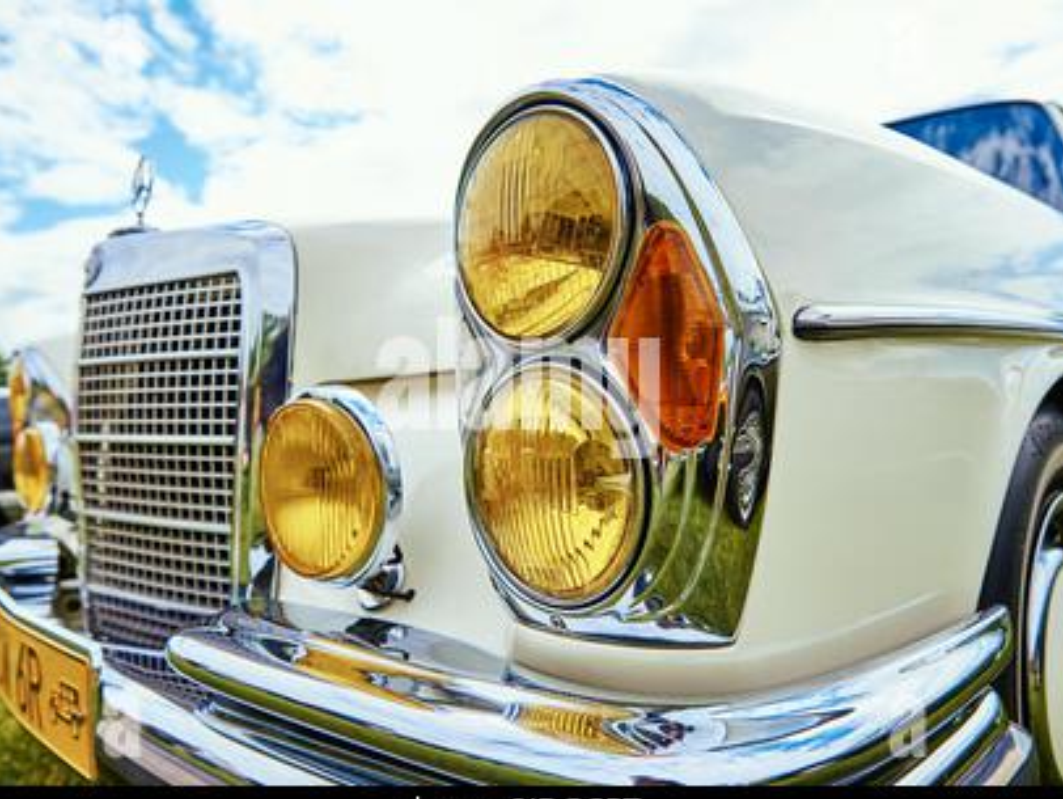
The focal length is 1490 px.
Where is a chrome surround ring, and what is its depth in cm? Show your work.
Location: (629, 451)
Edge pixels: (551, 609), (579, 365)
Apparent size = sqrt((579 - 551)^2 + (609 - 365)^2) = 246 px
True size ≈ 19.4 cm
Depth = focal length * true size / apparent size = 1490 * 19.4 / 246 = 117.5 cm
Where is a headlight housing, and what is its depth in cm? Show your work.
Location: (624, 347)
Edge pixels: (577, 79), (645, 640)
Apparent size = sqrt((645 - 577)^2 + (640 - 79)^2) = 565 px
True size ≈ 45.4 cm
Depth = focal length * true size / apparent size = 1490 * 45.4 / 565 = 119.7 cm
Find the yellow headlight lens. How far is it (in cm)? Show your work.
Location: (556, 485)
Edge pixels: (535, 368), (579, 601)
Apparent size = sqrt((579 - 535)^2 + (601 - 368)^2) = 237 px
True size ≈ 19.3 cm
Depth = focal length * true size / apparent size = 1490 * 19.3 / 237 = 121.3 cm
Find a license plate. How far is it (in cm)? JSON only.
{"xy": [45, 690], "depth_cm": 165.0}
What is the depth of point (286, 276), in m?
1.678
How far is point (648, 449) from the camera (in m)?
1.176
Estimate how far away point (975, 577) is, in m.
1.382
